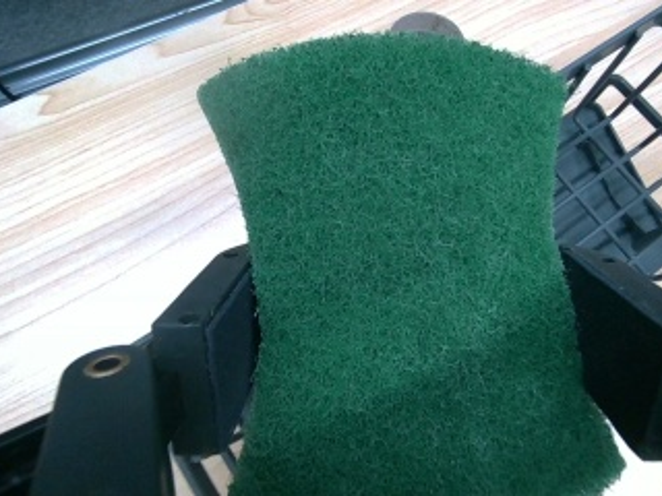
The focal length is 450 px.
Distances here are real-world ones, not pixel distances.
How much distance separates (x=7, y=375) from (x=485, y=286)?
0.810 feet

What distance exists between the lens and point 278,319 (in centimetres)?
7.4

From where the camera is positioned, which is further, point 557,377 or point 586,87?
point 586,87

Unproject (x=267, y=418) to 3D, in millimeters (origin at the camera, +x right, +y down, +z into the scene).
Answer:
(-10, 27, 73)

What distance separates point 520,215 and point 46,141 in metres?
0.277

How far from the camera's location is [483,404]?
0.070 meters

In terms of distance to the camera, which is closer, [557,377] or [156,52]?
[557,377]

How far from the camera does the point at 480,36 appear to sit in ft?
0.918

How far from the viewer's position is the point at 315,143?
0.236ft

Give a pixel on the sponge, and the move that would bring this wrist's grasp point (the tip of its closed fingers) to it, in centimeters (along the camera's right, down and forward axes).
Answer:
(396,257), offset (-0.9, -0.6, -4.1)

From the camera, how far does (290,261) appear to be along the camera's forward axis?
74mm

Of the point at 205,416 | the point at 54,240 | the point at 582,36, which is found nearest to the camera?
the point at 205,416

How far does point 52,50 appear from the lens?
1.085 meters

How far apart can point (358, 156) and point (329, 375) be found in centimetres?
3.5

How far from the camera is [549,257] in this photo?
0.074 meters

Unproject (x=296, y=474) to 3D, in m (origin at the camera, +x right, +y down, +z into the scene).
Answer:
(-0.005, 0.035, 0.071)

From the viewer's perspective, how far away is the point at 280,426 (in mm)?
72

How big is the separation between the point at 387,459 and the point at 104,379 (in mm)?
43
